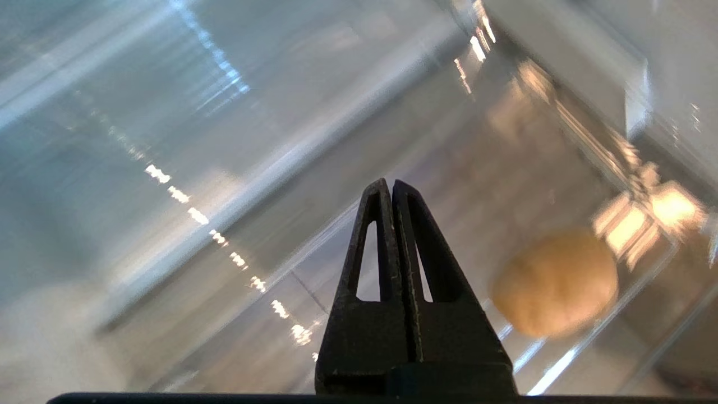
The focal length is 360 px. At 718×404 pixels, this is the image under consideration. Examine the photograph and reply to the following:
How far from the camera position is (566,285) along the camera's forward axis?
0.799ft

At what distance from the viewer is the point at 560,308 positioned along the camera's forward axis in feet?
0.789

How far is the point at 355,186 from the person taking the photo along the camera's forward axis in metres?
0.306

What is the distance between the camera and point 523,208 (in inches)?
11.83

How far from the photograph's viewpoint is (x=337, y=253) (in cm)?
29.5

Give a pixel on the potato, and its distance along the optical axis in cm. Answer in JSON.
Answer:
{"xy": [555, 283], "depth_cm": 24.6}

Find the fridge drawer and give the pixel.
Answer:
(236, 169)

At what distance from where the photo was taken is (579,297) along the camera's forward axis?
240mm

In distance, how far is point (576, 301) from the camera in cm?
24.0
